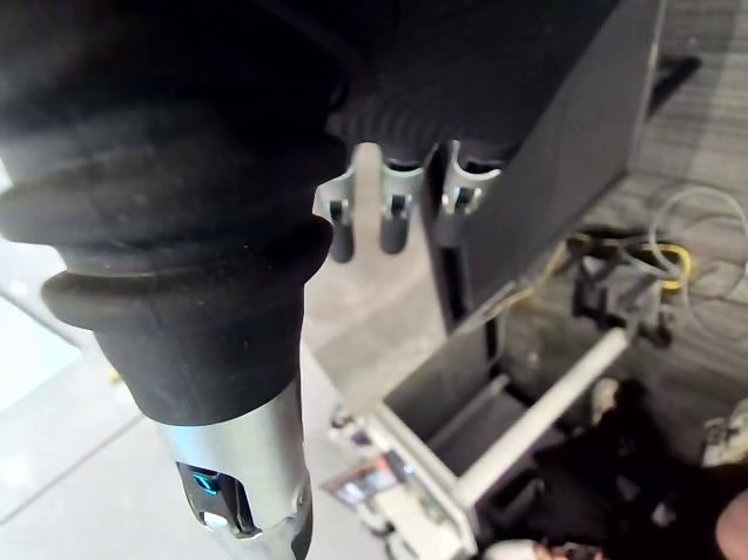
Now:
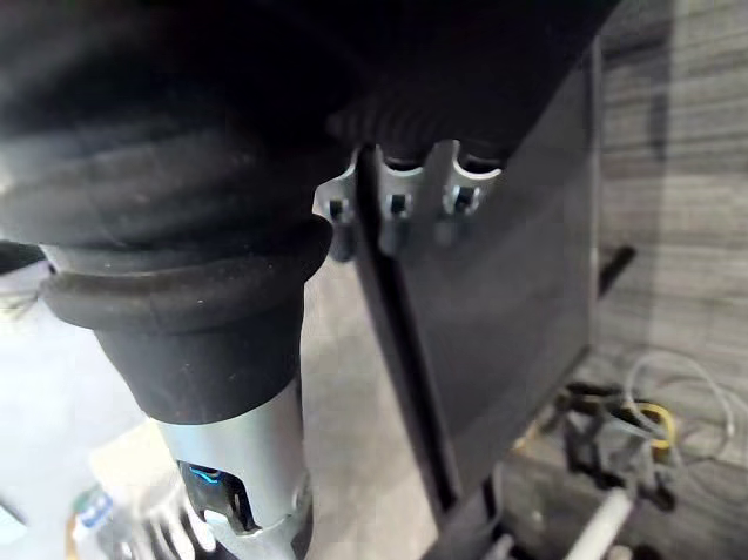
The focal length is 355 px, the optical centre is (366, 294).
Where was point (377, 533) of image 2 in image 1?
[394, 326]
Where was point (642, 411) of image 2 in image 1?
[662, 252]
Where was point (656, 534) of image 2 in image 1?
[646, 369]
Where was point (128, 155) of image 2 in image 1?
on the gripper
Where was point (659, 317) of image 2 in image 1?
[706, 147]
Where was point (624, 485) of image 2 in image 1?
[624, 325]
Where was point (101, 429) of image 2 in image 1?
hidden
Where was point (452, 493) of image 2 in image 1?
[463, 306]
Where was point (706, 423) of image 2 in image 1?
[725, 262]
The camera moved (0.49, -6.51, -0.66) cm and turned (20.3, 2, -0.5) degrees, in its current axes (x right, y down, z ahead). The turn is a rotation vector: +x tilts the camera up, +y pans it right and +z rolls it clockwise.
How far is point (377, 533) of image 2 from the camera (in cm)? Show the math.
Match in image 1: (394, 326)
Lens distortion: small
Without the rotation = (394, 326) rotated by (-20.3, -2, 0.5) degrees = (383, 463)
Parallax in y = 463 - 533 = -70 px
Pixels from centre = 463 - 294 = 169 px
Depth = (focal length * move down - pixels from centre * move ahead) / parallax = (355 * (-6.51) - 169 * (-0.66)) / (-70) = (-2311.05 - (-111.54)) / (-70) = -2199.51 / (-70) = 31.4 cm
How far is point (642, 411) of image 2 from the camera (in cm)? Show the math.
Match in image 1: (662, 252)
Lens distortion: small
Without the rotation = (662, 252) rotated by (-20.3, -2, 0.5) degrees = (648, 382)
Parallax in y = 382 - 411 = -29 px
Pixels from centre = 382 - 294 = 88 px
Depth = (focal length * move down - pixels from centre * move ahead) / parallax = (355 * (-6.51) - 88 * (-0.66)) / (-29) = (-2311.05 - (-58.08)) / (-29) = -2252.97 / (-29) = 77.7 cm
